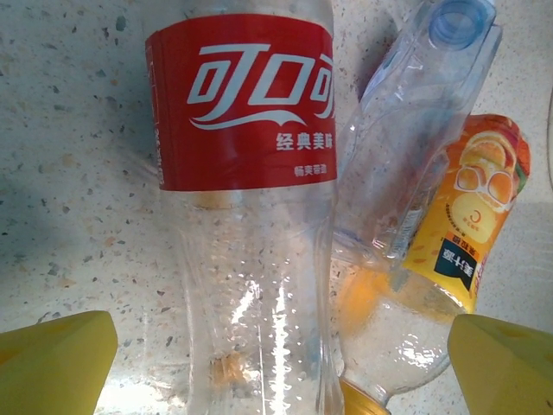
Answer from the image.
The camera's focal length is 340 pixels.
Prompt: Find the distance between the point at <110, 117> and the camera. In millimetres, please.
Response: 120 millimetres

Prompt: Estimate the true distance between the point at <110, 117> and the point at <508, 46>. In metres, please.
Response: 0.373 metres

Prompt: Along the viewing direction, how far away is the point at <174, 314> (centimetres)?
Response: 14.1 centimetres

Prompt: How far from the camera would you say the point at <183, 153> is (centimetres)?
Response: 9.5 centimetres

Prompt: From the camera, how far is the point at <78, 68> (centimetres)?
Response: 11.3 centimetres

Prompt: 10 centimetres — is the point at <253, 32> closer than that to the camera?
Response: Yep

